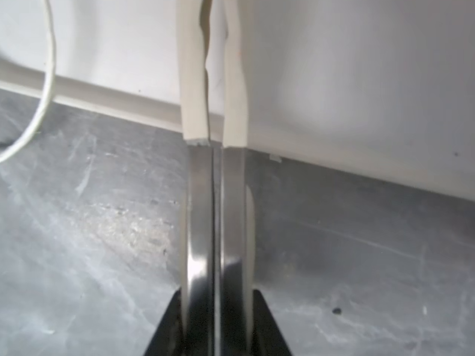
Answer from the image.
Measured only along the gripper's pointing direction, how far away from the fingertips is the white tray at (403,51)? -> 48 millimetres in the pointing direction.
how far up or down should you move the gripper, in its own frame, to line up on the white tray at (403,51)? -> Go 78 millimetres up.
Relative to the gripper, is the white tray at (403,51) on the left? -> No.
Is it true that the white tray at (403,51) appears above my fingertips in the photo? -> Yes.
